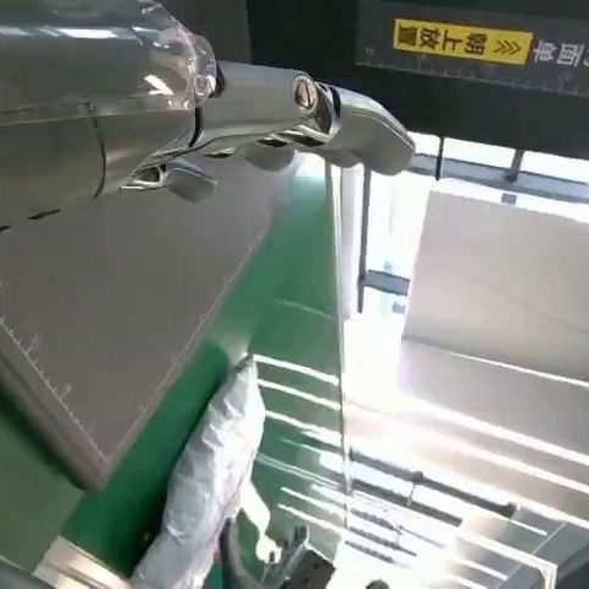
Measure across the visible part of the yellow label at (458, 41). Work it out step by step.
Actual size ≈ 9.0 cm
Edges: (394, 34), (530, 49)
Size in pixels = √((530 − 394)² + (49 − 34)²) = 137 px
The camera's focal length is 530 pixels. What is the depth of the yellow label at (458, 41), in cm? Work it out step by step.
Depth = focal length × actual size ÷ size in pixels = 530 × 9.0 ÷ 137 = 34.8 cm
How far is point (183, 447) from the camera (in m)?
0.556
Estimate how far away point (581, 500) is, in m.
3.085
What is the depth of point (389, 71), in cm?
38.7
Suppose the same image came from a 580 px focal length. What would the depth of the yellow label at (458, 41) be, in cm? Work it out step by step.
Depth = focal length × actual size ÷ size in pixels = 580 × 9.0 ÷ 137 = 38.1 cm
